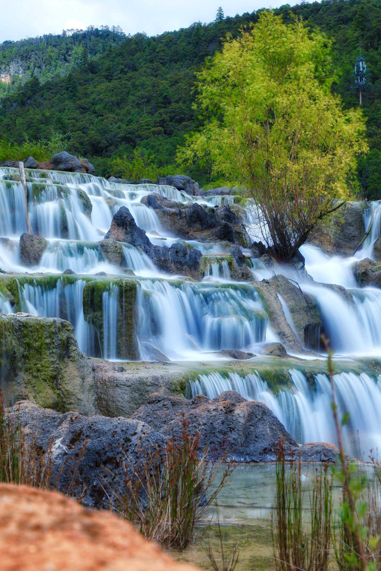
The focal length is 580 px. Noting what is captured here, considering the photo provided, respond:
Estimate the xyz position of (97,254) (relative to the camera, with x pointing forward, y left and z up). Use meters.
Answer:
(15.58, 2.50, 0.83)

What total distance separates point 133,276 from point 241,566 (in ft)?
36.2

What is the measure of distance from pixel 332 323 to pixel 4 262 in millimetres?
9011

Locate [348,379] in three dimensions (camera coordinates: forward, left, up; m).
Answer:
(10.39, -2.82, -1.67)

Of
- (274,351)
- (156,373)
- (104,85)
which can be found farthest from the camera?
(104,85)

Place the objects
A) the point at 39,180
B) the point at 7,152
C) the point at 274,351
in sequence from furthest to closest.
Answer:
the point at 7,152
the point at 39,180
the point at 274,351

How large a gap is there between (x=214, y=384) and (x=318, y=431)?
1942 mm

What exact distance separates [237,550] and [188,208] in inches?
739

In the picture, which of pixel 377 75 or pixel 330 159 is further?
pixel 377 75

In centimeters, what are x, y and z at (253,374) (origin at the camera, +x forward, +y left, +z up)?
(966, -105, -149)

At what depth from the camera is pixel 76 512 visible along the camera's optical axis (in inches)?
39.6

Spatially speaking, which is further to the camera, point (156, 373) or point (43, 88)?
point (43, 88)

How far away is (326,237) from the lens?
22532mm

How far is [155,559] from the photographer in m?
0.87

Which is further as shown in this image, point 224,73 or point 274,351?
point 224,73

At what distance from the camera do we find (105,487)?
456 centimetres

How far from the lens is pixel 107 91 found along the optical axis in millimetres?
62008

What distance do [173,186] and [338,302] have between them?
14.1 meters

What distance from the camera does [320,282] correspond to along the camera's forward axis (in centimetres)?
2048

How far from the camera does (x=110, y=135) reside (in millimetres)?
51307

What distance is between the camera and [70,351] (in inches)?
329

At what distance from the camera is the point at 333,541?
303 centimetres

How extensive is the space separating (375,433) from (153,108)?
51554 mm
